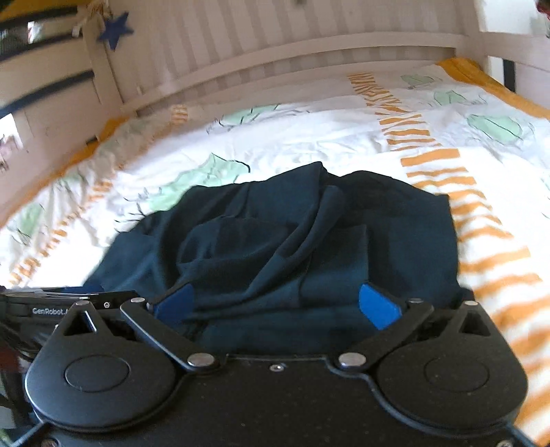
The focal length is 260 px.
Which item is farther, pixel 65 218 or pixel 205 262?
pixel 65 218

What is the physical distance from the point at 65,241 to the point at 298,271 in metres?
0.582

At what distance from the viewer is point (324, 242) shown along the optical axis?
0.217m

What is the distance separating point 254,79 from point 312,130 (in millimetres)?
723

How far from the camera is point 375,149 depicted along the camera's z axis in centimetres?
40.1

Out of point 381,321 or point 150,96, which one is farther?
point 150,96

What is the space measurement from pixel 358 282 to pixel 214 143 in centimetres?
52.7

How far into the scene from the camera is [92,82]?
0.947 metres

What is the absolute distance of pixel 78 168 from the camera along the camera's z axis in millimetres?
768

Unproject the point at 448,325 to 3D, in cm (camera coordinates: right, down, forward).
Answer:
(5.4, 3.2, 6.4)

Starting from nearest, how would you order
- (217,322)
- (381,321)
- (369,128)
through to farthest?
1. (381,321)
2. (217,322)
3. (369,128)

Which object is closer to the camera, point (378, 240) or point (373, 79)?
point (378, 240)

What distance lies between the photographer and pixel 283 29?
884mm

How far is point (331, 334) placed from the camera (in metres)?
0.167

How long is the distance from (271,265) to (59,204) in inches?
30.71

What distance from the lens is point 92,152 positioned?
0.912 m

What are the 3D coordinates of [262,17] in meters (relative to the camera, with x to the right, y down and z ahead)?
(-0.071, -0.920, 0.859)

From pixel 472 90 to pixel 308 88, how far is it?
58.4 cm

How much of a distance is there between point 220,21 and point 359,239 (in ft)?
3.979

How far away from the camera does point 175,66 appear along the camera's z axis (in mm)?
1041

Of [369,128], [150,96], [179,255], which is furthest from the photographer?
[150,96]

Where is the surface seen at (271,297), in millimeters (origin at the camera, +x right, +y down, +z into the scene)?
(-5, 55, 193)

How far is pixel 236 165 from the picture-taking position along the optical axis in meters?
0.510
